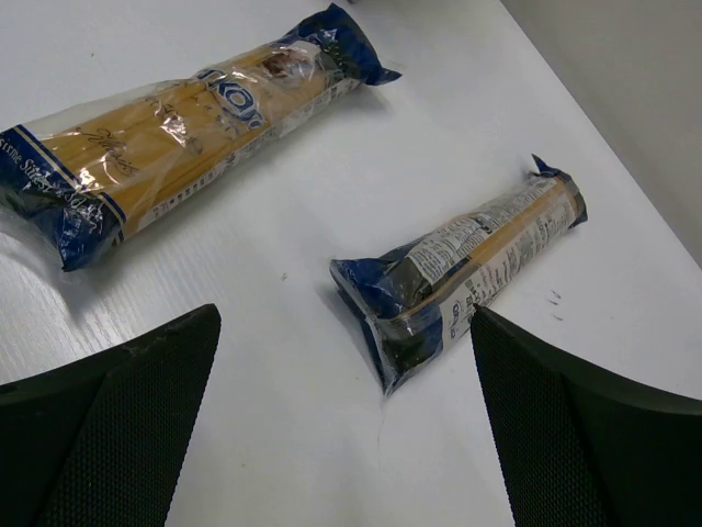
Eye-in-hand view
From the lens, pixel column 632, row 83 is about 53.8 centimetres away.
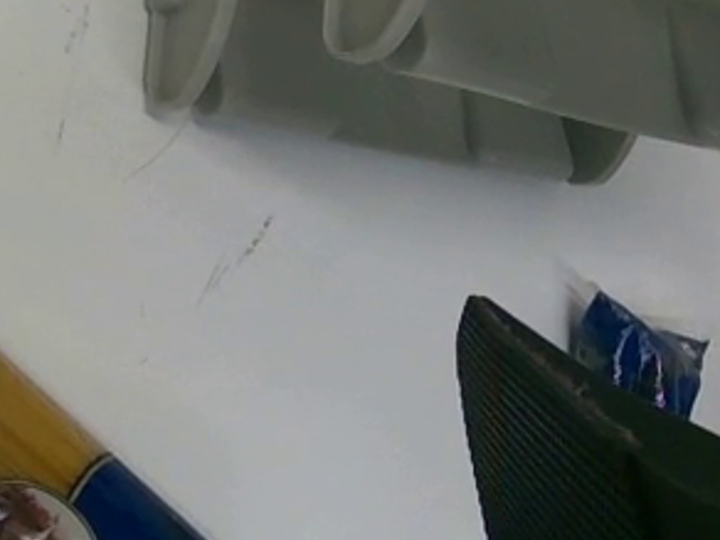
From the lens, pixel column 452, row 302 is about 45.4 centimetres away.
